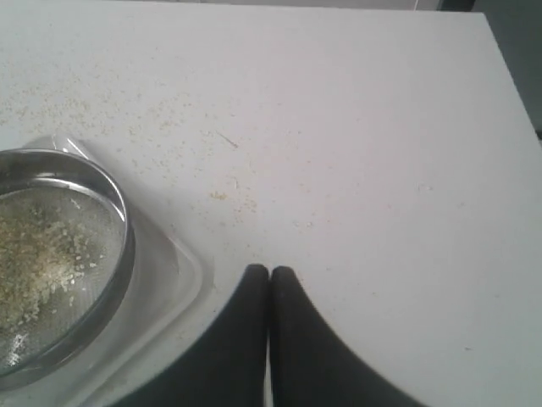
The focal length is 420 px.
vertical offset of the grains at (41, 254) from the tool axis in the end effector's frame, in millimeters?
Down by 103 mm
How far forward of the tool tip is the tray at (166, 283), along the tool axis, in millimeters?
204 mm
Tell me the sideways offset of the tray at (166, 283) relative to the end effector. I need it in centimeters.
Left by 8.5 cm
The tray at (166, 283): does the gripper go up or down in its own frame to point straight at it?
Down
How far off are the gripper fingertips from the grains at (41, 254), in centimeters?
29.5 cm
